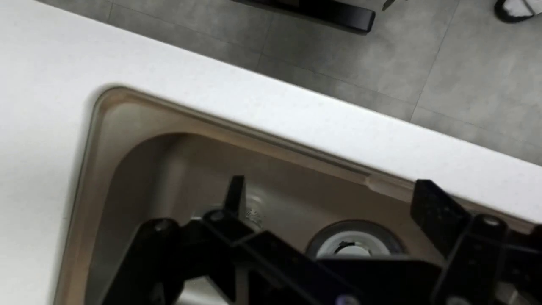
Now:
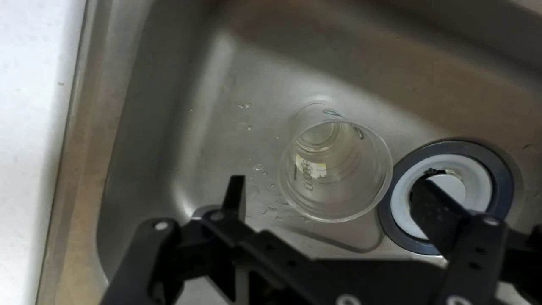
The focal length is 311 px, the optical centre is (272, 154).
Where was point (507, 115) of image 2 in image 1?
[381, 202]
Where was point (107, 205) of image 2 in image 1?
[93, 283]
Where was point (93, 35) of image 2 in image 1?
[83, 192]
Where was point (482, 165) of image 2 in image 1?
[379, 238]
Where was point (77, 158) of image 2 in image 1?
[74, 256]
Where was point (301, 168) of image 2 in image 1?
hidden
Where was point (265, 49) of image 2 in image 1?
[206, 168]
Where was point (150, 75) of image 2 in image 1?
[120, 202]
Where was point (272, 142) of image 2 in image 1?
hidden
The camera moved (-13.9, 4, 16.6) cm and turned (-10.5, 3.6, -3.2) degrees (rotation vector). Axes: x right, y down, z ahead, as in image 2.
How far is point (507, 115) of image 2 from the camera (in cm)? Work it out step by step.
Match in image 1: (381, 202)
Lens distortion: small
Corrected for the turn = (381, 202) rotated by (10.5, -3.6, 3.2) degrees = (357, 150)
Disparity in x = 357 - 507 = -150 px
Pixels from centre = 357 - 272 = 85 px
Depth = (focal length * move right - pixels from centre * move ahead) / disparity = (311 * (-13.9) - 85 * 16.6) / (-150) = (-4322.9 - 1411) / (-150) = -5733.9 / (-150) = 38.2 cm
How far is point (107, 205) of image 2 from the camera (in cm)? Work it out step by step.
Match in image 1: (93, 283)
Lens distortion: small
Corrected for the turn = (93, 283) rotated by (10.5, -3.6, 3.2) degrees = (71, 214)
Disparity in x = 71 - 107 = -36 px
Pixels from centre = 71 - 272 = -201 px
Depth = (focal length * move right - pixels from centre * move ahead) / disparity = (311 * (-13.9) - (-201) * 16.6) / (-36) = (-4322.9 - (-3336.6)) / (-36) = -986.3 / (-36) = 27.4 cm
